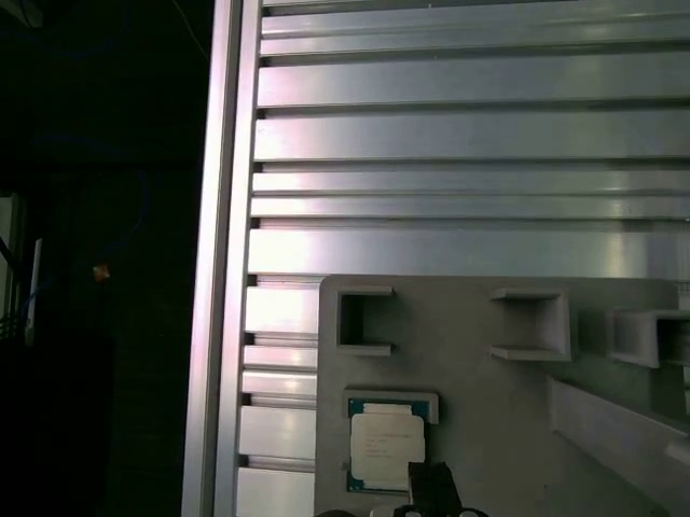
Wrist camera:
the edge rail at pixel (x=221, y=269) depth value = 29.0 centimetres.
front-most of the surface at (x=458, y=238), the surface at (x=647, y=414) = The surface at (x=647, y=414).
point-to-point distance the edge rail at pixel (x=221, y=269)–the surface at (x=154, y=145) = 105.6 centimetres.
the surface at (x=154, y=145) camera range = 118.4 centimetres.
the surface at (x=637, y=200) to the surface at (x=243, y=135) straight line = 26.2 centimetres.
the surface at (x=170, y=86) camera distance = 119.9 centimetres.
